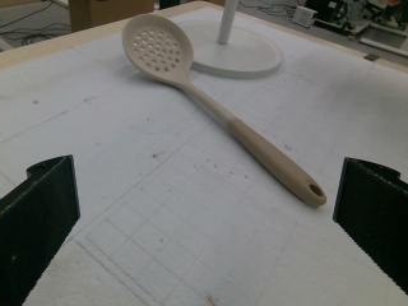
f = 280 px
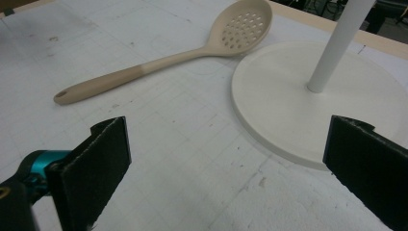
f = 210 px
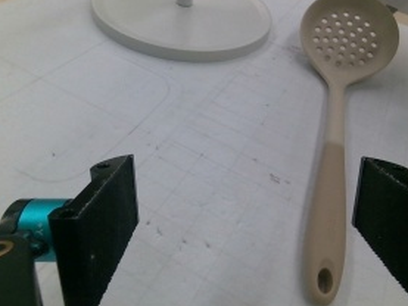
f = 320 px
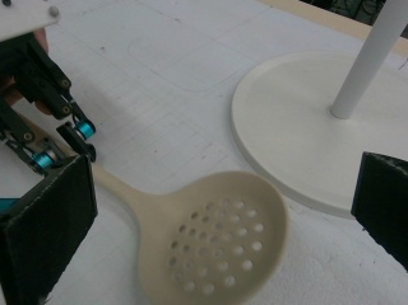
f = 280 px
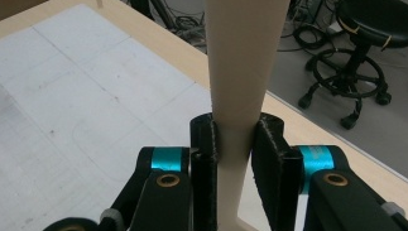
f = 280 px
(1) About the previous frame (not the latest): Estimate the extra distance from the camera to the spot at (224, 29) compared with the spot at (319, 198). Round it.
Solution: 7 inches
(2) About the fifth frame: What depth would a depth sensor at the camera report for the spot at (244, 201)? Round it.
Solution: 15 inches
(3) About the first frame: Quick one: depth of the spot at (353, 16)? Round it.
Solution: 112 inches
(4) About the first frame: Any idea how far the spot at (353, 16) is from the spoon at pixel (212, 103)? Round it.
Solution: 125 inches
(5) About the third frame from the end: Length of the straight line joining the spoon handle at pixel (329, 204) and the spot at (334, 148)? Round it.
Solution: 2 inches
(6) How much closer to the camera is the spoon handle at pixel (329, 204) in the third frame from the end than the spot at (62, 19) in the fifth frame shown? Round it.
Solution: 17 inches
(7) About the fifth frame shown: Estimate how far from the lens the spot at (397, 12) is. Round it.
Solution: 40 inches
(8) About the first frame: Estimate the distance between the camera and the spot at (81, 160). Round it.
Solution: 10 inches
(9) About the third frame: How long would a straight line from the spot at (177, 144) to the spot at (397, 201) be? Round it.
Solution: 7 inches
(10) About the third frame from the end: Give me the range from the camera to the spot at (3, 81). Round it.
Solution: 11 inches
